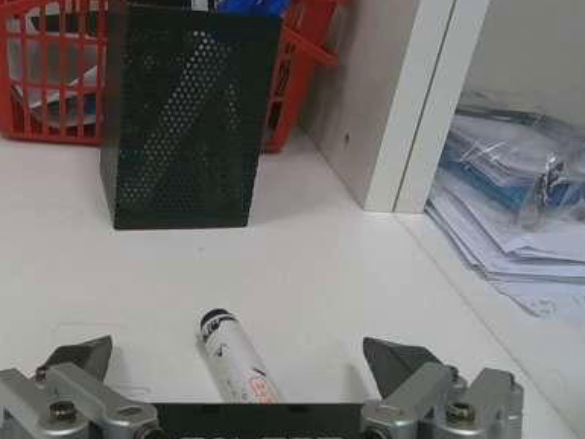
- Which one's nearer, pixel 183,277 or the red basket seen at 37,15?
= pixel 183,277
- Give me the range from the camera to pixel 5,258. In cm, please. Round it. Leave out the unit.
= 25
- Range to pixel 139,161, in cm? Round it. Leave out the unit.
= 28
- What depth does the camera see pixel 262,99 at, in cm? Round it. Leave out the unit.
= 28
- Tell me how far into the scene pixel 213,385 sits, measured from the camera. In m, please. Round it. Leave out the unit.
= 0.21
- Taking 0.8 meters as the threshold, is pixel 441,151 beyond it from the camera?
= No.
